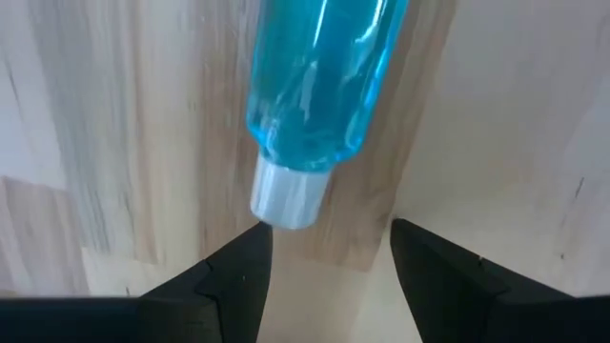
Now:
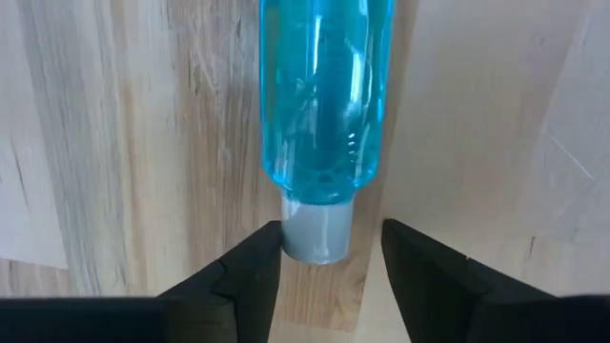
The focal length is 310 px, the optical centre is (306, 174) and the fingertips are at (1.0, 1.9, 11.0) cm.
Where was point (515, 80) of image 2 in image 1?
out of view
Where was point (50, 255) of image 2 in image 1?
[50, 177]
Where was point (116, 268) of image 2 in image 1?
[120, 195]
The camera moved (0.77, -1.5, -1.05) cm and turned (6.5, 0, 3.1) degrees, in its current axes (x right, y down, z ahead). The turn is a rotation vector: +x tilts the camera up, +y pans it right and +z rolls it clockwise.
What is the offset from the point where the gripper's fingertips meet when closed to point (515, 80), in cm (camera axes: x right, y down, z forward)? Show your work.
In image 1: out of view, so can't triangulate
Depth by eye ≈ 9.1 cm
Right of the camera = (x − centre x) × depth / focal length = (515 − 306) × 9.1 / 310 = 6.1 cm
Down from the camera = (y − centre y) × depth / focal length = (80 − 174) × 9.1 / 310 = -2.8 cm
Offset = (right, down, depth) − fingertips = (6.1, -2.8, 9.1) − (1.0, 1.9, 11.0) = (5.1, -4.7, -1.9) cm
Would closing now pinch that exact spot? no
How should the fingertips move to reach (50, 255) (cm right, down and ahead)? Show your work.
In image 1: (50, 177)
Lens distortion: small
Corrected for the turn = (50, 177) rotated by (-6.5, 0, -3.1) degrees = (49, 226)
Parallax in y = 226 − 255 = -29 px
Pixels from centre = 226 − 174 = 52 px
Depth = (focal length × move down − pixels from centre × move ahead) / parallax = (310 × (-1.5) − 52 × (-1.05)) / (-29) = (-465 − (-54.6)) / (-29) = -410.4 / (-29) = 14.2 cm
Right of the camera ≈ -11.9 cm
Down from the camera ≈ 3.8 cm
Offset = (right, down, depth) − fingertips = (-11.9, 3.8, 14.2) − (1.0, 1.9, 11.0) = (-12.9, 1.9, 3.2) cm
Would closing now pinch that exact spot? no
